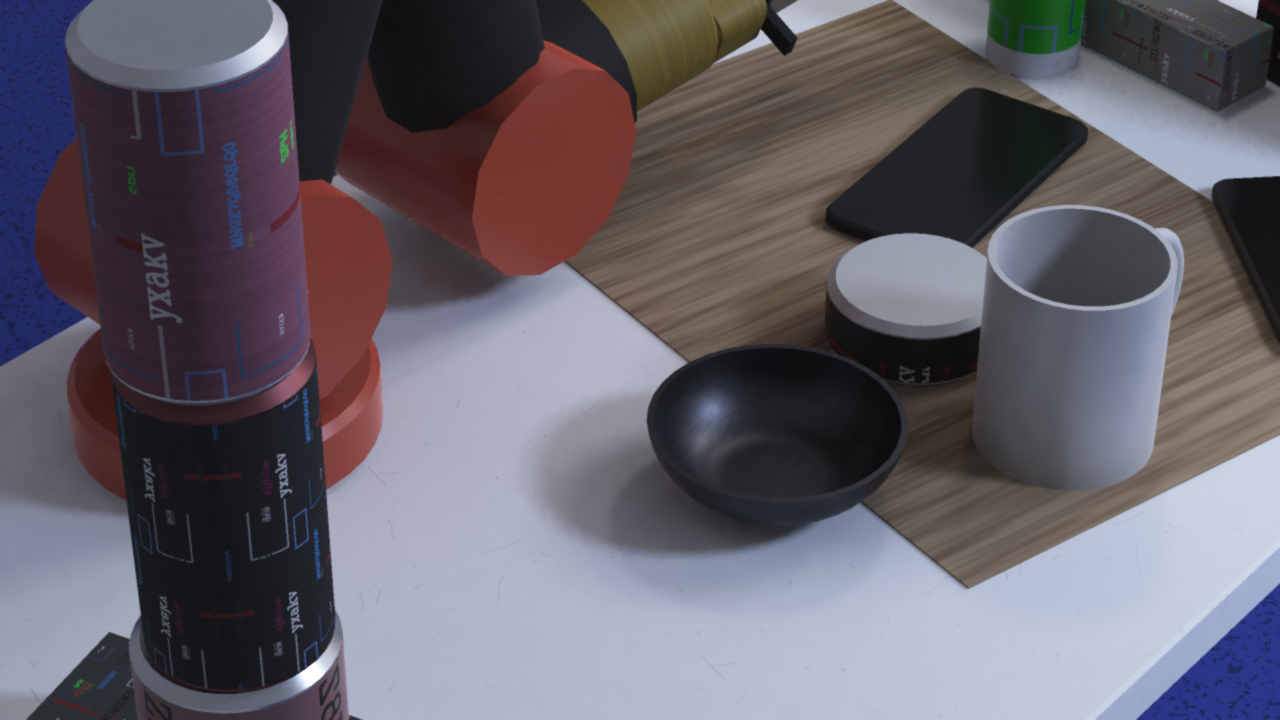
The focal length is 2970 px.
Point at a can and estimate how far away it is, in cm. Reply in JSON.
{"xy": [230, 532], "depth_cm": 96.0}
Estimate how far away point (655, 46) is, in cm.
145.1
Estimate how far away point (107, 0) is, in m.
0.895
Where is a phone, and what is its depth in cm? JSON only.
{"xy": [959, 170], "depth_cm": 152.7}
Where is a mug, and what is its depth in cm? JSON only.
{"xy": [1072, 361], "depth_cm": 128.6}
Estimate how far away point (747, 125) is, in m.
1.578
